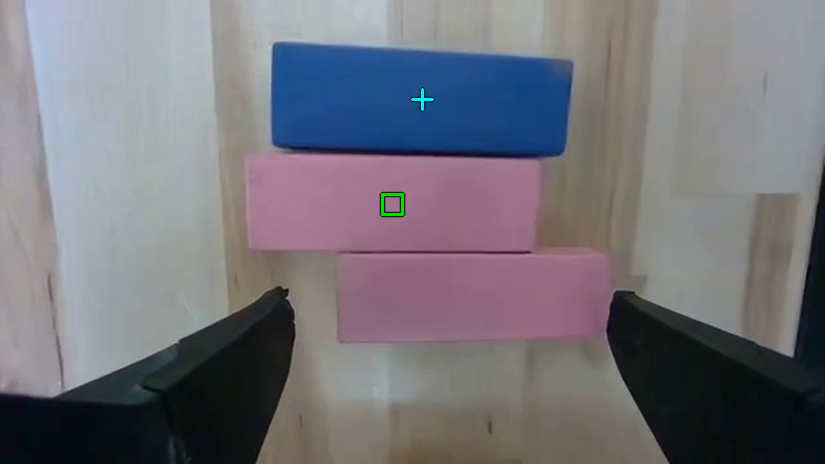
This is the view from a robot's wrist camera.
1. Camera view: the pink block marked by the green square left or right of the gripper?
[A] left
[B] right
A
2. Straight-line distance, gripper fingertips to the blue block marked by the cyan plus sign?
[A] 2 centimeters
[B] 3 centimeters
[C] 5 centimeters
C
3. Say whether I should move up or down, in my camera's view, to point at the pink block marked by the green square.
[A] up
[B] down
A
